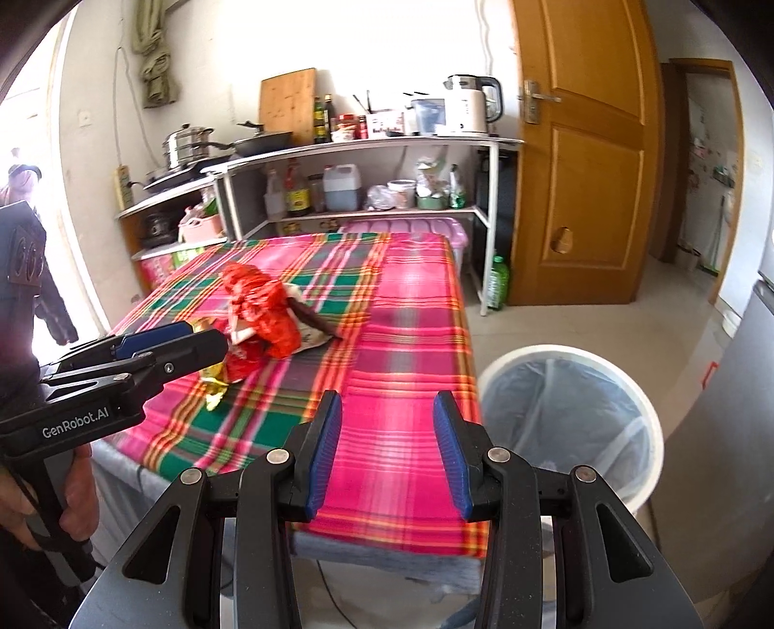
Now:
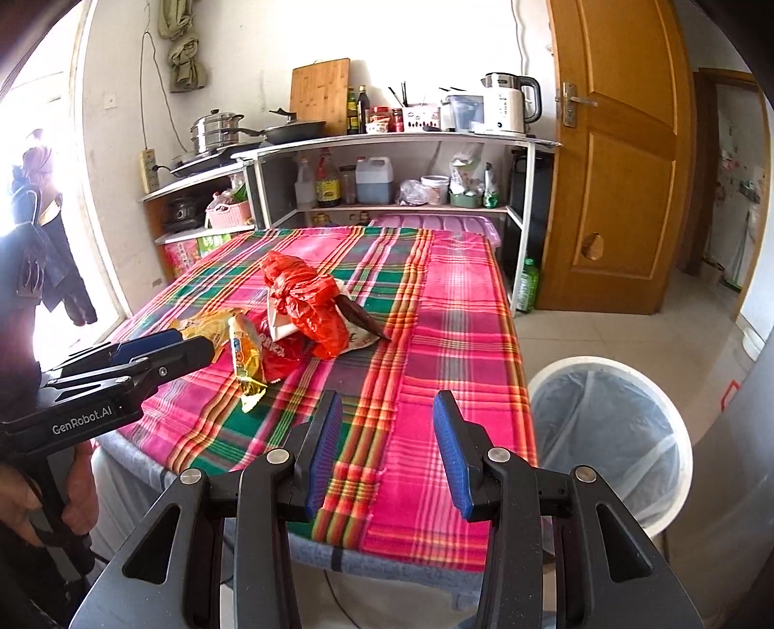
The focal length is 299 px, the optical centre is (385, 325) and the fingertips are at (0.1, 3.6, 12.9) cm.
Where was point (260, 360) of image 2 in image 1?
[223, 363]
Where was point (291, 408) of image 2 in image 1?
[250, 404]
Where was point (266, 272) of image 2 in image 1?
[226, 281]
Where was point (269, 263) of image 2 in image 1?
[227, 273]
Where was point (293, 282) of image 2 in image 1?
[248, 289]
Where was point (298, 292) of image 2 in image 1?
[252, 297]
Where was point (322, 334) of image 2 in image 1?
[275, 335]
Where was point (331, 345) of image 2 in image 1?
[284, 345]
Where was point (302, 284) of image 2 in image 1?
[255, 290]
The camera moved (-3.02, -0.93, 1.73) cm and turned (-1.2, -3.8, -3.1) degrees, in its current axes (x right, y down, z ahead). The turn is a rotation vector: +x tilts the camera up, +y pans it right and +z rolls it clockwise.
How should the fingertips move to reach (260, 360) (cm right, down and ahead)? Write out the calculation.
Same point in image 1: (223, 363)
Lens distortion: too large to triangulate
Depth by eye ≈ 26.1 cm
Right of the camera ≈ -11.7 cm
Down from the camera ≈ 3.3 cm
From the fingertips = (right, down, depth) - fingertips = (-11.7, 3.3, 26.1) - (0.1, 3.6, 12.9) = (-11.8, -0.3, 13.2) cm
Is that point where the fingertips would close? no
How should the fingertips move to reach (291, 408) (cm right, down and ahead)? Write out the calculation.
Same point in image 1: (250, 404)
Lens distortion: too large to triangulate
Depth by eye ≈ 24.1 cm
Right of the camera ≈ -8.0 cm
Down from the camera ≈ 7.1 cm
From the fingertips = (right, down, depth) - fingertips = (-8.0, 7.1, 24.1) - (0.1, 3.6, 12.9) = (-8.1, 3.5, 11.2) cm
Is that point where the fingertips would close? no
